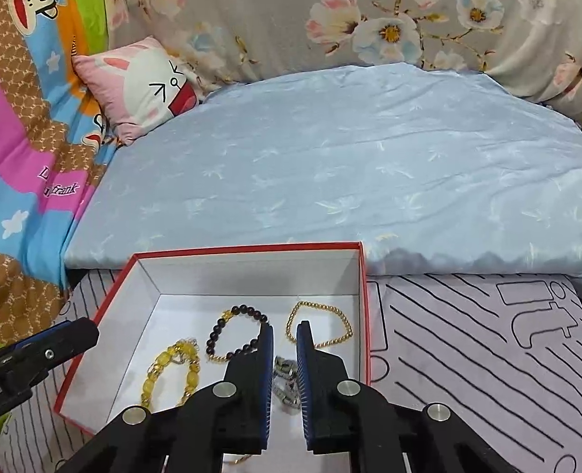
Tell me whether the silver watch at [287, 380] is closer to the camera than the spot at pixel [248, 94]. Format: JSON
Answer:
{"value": true}
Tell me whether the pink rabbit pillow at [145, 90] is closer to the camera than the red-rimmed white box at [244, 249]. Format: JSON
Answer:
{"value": false}
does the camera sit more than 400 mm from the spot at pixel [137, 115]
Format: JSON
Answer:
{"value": true}
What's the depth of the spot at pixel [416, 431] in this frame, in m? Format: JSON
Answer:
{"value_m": 0.060}
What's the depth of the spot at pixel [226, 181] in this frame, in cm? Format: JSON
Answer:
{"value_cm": 41.7}
